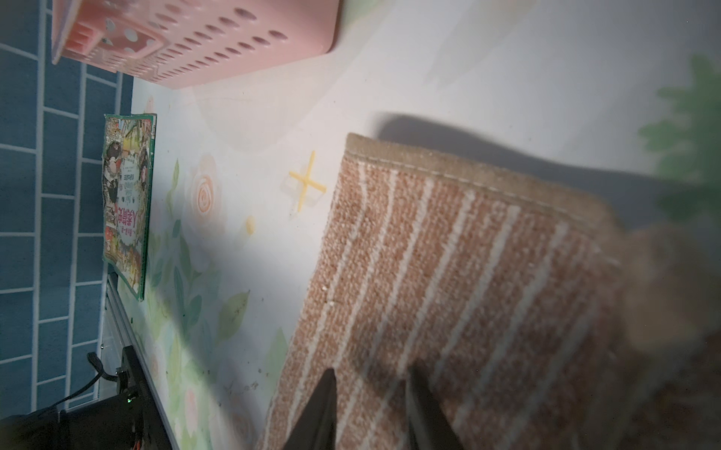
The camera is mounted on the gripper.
The camera sees the spot at pixel (x=504, y=92) at a depth of 8 cm.
The distance between the lens and the spot at pixel (x=289, y=344) is 14 cm.
The distance between the camera and the spot at pixel (x=126, y=275) comes out to 39 cm.
